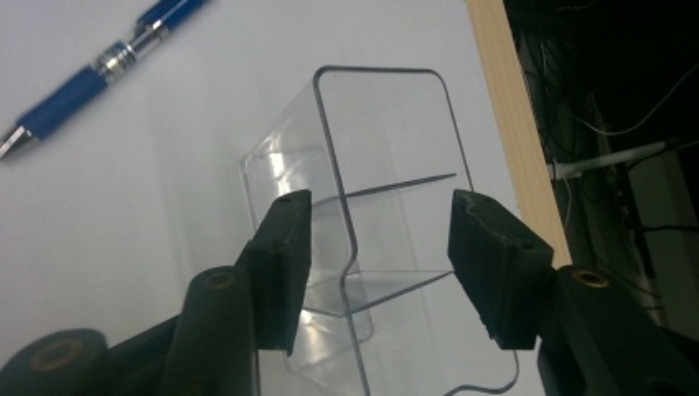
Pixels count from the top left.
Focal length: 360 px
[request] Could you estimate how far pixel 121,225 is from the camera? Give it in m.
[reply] About 0.169 meters from the camera.
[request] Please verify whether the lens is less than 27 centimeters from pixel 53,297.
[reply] yes
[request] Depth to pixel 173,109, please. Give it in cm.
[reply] Its depth is about 19.0 centimeters.
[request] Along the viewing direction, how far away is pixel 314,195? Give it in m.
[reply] It's about 0.118 meters away.
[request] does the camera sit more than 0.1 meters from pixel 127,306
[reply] yes
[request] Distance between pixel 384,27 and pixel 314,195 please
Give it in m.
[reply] Looks like 0.212 meters.
